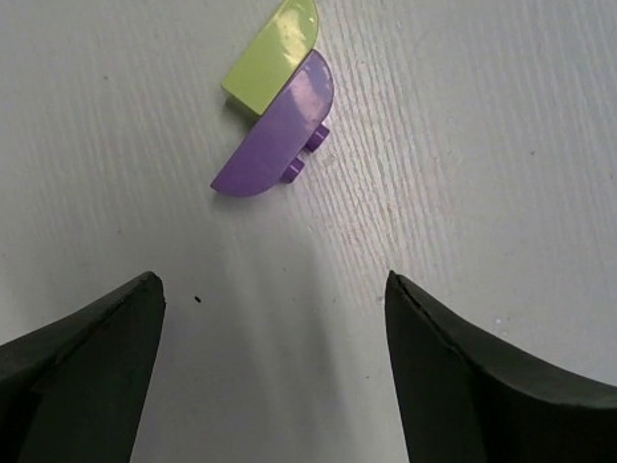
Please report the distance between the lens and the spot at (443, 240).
About 0.228m
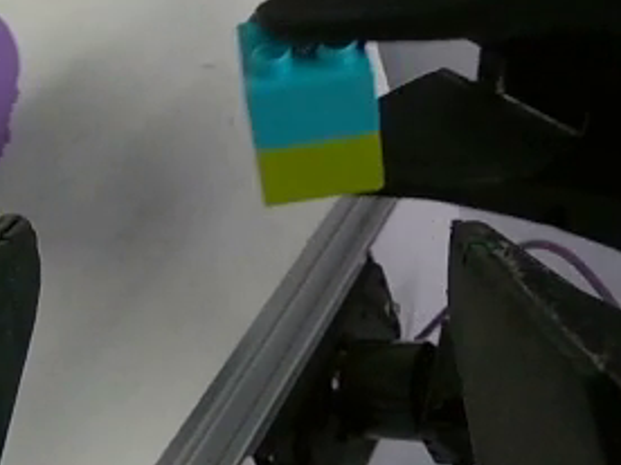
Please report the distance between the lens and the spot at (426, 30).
About 0.213m
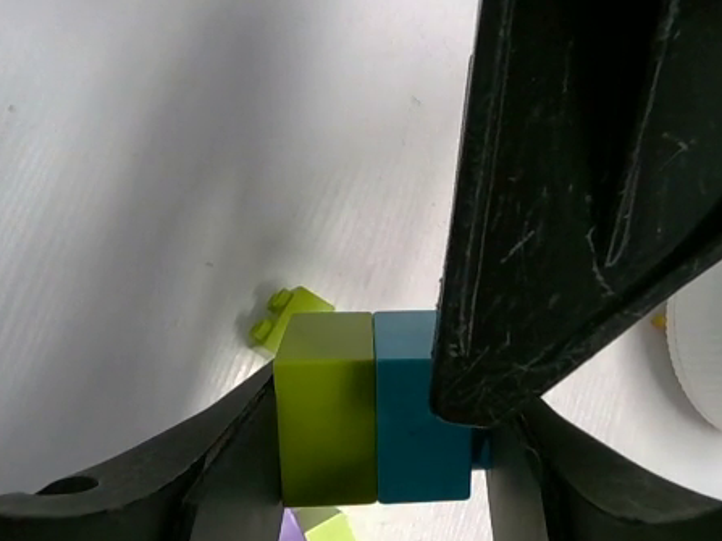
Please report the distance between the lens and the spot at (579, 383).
About 0.361m
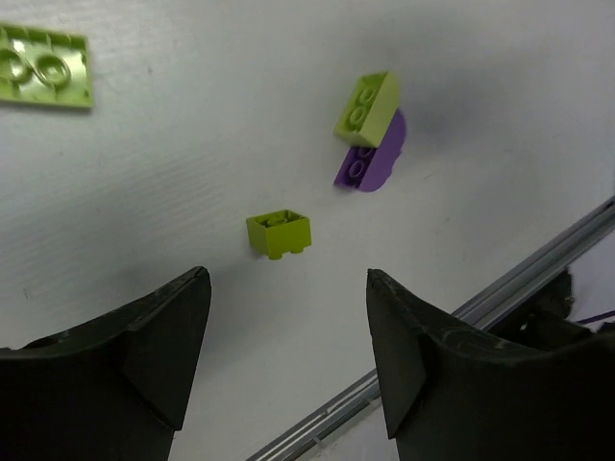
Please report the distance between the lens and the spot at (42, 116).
About 0.187m
